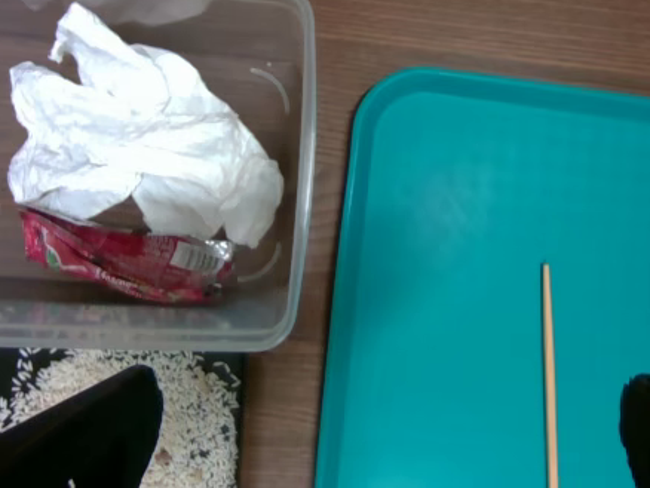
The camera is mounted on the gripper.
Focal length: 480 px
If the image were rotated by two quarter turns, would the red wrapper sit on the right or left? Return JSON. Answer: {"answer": "right"}
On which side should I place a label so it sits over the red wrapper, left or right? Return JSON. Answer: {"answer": "left"}
